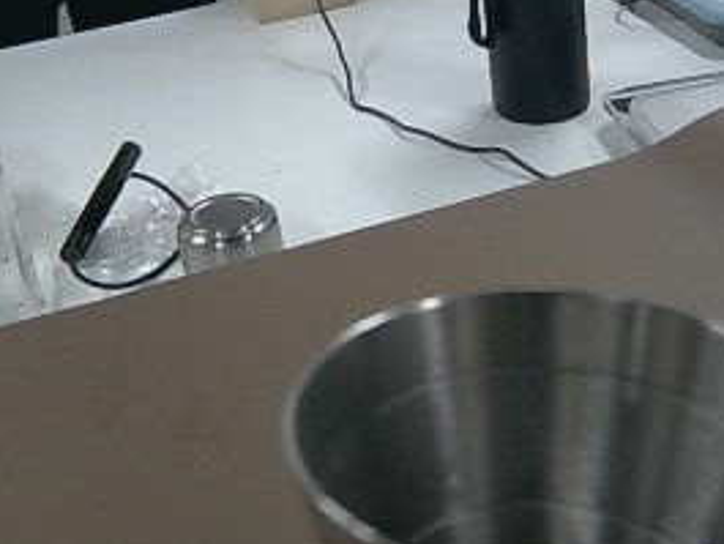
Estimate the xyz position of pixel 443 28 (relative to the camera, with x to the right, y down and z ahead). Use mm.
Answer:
(70, -208, 1074)

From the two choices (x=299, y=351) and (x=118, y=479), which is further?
(x=299, y=351)

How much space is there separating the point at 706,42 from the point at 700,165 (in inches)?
17.32

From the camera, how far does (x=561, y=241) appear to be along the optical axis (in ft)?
1.76

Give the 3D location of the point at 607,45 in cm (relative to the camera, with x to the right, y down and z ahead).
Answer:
(19.6, -18.1, 99.6)

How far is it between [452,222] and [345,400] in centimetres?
36.8

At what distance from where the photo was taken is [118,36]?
3.802 ft

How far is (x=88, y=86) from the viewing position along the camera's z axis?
106.3 centimetres

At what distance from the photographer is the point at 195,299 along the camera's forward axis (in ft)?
1.76

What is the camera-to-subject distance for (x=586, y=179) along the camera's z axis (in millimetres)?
581

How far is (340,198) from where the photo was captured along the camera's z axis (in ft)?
2.71

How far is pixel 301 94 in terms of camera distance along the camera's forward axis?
0.99m

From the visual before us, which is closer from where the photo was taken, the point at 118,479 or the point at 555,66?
the point at 118,479

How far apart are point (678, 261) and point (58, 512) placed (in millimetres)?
254

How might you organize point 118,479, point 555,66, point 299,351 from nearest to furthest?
point 118,479
point 299,351
point 555,66

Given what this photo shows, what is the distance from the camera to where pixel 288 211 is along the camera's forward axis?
82.1 cm

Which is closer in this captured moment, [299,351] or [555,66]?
[299,351]

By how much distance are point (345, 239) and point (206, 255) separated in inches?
6.16

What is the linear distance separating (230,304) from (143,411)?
0.07 metres

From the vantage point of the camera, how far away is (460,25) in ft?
3.53

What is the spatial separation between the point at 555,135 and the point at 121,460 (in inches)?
19.43

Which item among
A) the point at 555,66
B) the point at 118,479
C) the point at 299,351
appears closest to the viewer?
the point at 118,479

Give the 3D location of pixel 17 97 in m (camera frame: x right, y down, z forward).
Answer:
(-0.284, -0.145, 1.059)
